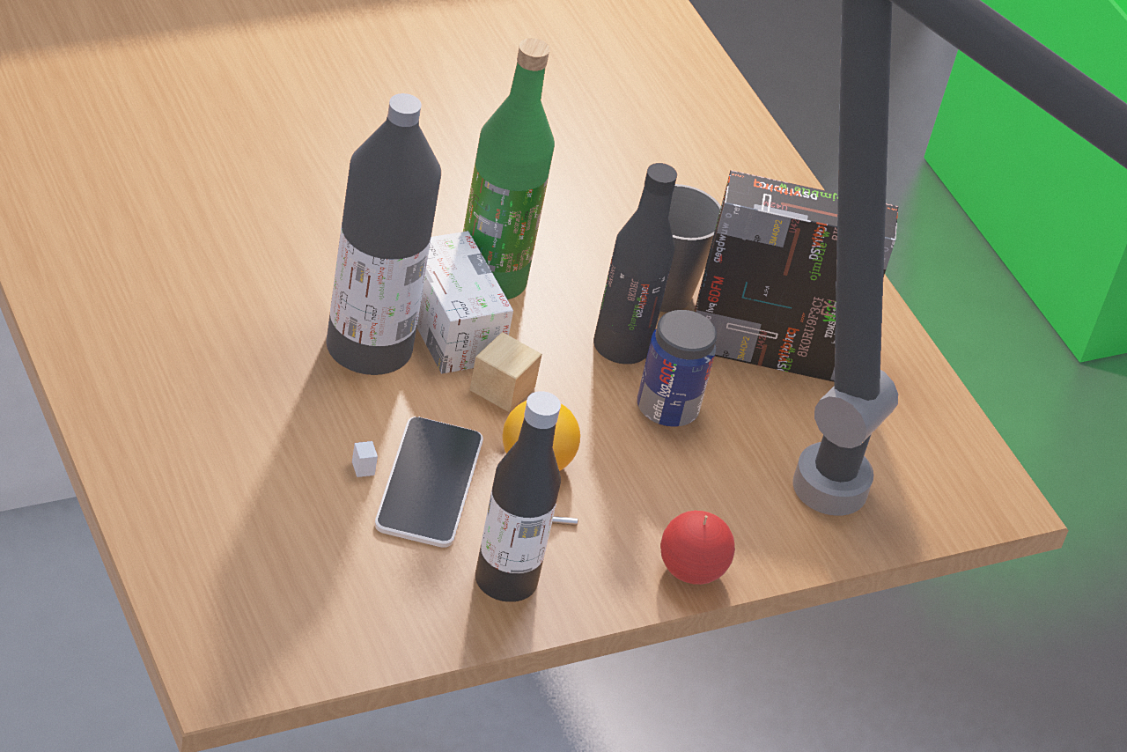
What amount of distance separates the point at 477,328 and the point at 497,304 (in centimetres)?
3.2

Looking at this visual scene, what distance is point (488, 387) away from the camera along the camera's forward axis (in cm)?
271.1

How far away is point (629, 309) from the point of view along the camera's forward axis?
8.995 ft

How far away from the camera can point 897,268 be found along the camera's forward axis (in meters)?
4.401

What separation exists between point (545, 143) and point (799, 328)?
1.064ft

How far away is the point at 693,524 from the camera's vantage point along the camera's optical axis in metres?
2.554

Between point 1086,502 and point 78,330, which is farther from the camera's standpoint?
point 1086,502

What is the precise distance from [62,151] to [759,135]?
2.574 feet

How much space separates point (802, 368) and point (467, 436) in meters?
0.377

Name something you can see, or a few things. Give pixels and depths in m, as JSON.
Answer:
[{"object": "box", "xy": [777, 275], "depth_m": 2.738}]

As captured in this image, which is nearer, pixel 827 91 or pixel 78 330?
pixel 78 330

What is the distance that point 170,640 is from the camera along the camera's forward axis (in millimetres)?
2437

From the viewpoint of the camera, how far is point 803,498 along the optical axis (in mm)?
2682

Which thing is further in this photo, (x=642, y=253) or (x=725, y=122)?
(x=725, y=122)

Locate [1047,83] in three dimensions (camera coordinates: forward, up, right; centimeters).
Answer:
(229.7, 24.7, 40.8)

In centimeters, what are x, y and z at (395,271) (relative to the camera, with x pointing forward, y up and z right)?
(263.1, 10.1, -16.2)

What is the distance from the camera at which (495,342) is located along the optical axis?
2.715 metres

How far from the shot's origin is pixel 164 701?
7.886 ft
